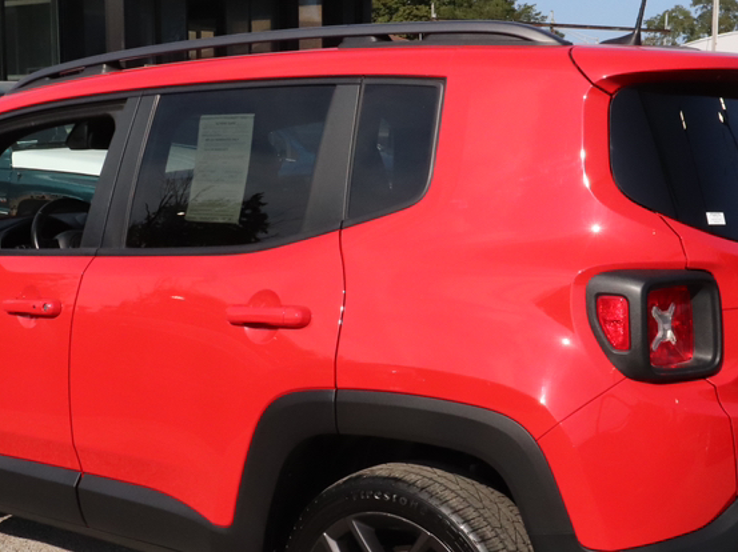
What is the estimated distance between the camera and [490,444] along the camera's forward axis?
288 centimetres

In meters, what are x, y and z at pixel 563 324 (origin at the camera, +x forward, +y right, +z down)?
(2.82, 0.45, 0.11)

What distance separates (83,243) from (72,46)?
62.1 ft

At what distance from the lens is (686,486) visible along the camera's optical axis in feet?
9.17

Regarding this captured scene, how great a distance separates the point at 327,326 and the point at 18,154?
21.6ft

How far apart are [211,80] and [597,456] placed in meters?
1.63

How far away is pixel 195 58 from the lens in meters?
3.91

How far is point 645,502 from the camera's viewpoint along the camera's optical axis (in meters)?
2.78

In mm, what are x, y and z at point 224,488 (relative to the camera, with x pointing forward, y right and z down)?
(3413, -408, 602)

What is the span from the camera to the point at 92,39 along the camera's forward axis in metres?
21.7

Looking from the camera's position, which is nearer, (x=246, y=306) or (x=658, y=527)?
(x=658, y=527)

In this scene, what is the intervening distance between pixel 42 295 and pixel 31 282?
3.1 inches

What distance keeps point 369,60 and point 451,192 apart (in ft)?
1.65

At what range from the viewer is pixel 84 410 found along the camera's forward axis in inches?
147

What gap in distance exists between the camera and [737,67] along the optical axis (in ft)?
10.5

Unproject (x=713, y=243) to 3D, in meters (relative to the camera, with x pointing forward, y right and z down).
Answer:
(2.93, 0.82, -0.08)

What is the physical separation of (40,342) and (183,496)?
723 mm

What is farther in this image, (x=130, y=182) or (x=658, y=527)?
(x=130, y=182)

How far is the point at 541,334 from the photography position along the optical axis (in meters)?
2.83

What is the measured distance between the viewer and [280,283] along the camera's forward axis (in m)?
3.26
